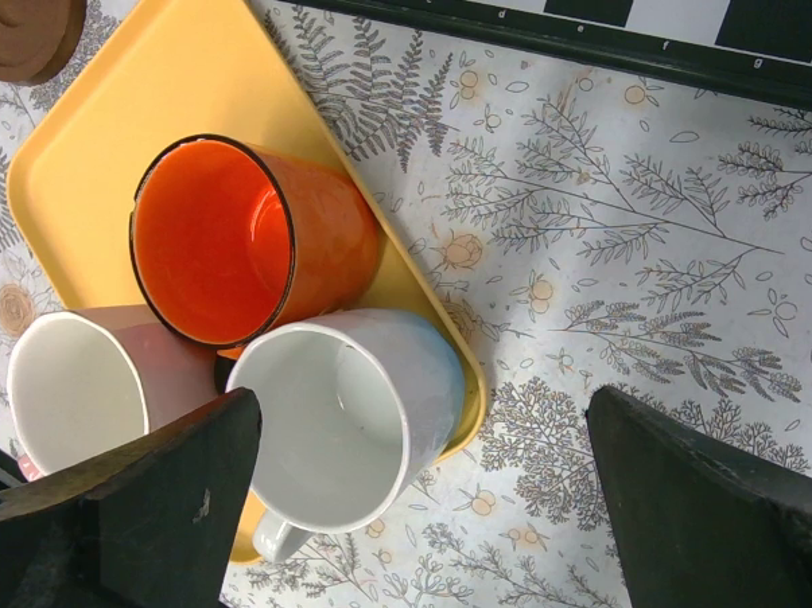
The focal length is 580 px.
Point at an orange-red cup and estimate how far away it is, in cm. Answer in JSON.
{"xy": [252, 234], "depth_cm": 32.2}
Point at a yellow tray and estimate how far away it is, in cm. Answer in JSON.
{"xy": [185, 74], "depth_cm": 33.5}
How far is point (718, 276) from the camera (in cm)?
25.8
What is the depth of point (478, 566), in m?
0.32
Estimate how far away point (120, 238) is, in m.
0.37
